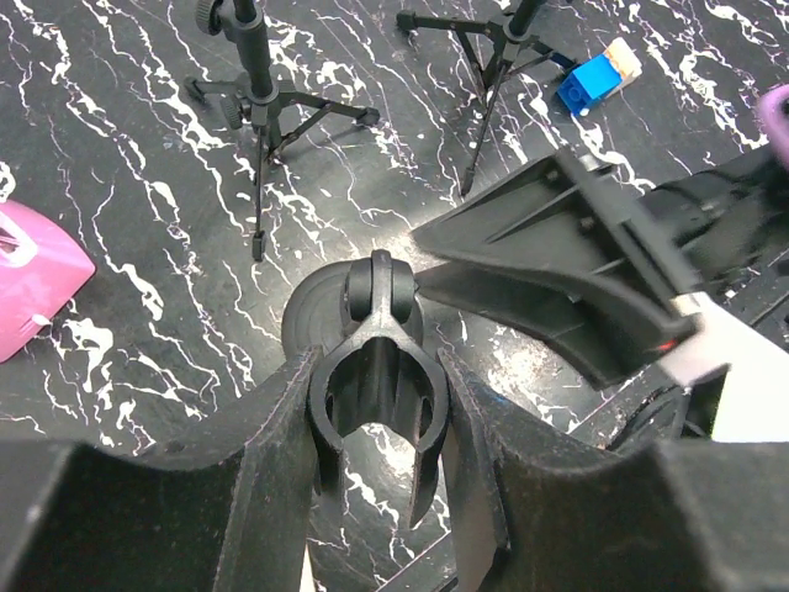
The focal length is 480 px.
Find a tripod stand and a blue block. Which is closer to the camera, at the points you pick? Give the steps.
Tripod stand: pixel (255, 98), depth ≈ 32.1 cm
Blue block: pixel (587, 85), depth ≈ 43.1 cm
Depths: 32.1 < 43.1
Closer: tripod stand
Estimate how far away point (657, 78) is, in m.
0.480
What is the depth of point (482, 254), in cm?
22.6
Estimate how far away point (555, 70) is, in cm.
46.6
